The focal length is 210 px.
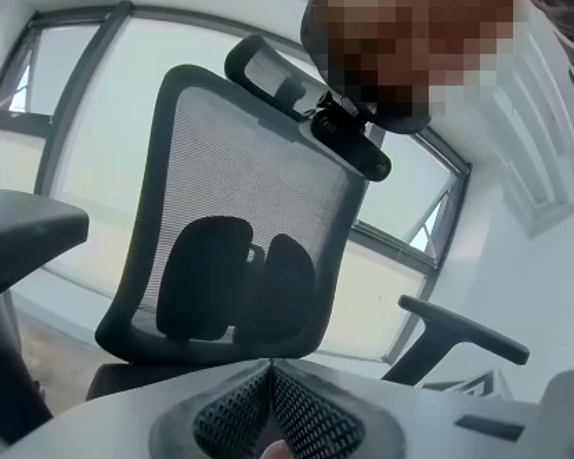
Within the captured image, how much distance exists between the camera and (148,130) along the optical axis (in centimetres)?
93.4

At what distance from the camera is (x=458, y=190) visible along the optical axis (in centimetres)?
139.4

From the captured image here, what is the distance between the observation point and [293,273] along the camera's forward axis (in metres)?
0.431

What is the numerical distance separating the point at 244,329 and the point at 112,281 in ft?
3.524

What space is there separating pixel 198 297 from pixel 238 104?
0.407m

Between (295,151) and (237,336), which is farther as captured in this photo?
(295,151)

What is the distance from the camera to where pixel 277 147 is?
465 mm

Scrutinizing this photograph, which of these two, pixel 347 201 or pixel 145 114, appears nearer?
pixel 347 201

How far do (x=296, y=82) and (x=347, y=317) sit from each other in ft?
4.190

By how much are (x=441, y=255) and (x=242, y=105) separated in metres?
1.619

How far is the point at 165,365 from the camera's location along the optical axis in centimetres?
31.0

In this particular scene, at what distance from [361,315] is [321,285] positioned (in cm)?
102.3

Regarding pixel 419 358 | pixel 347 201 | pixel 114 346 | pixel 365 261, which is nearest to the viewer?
pixel 114 346

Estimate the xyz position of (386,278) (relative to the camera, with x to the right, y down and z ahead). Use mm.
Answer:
(675, 317, 1315)

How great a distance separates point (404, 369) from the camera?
1.084 feet

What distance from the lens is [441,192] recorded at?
1473mm

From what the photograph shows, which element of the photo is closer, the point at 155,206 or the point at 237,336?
the point at 155,206

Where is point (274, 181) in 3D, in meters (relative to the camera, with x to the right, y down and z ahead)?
(-0.026, -0.102, 0.442)

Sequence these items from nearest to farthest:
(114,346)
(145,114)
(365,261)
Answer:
(114,346)
(145,114)
(365,261)

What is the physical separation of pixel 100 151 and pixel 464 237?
235.6cm

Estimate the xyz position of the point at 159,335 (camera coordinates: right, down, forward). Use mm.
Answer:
(-224, 183, 297)

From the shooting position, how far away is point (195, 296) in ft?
1.048

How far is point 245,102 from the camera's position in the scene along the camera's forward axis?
1.413ft
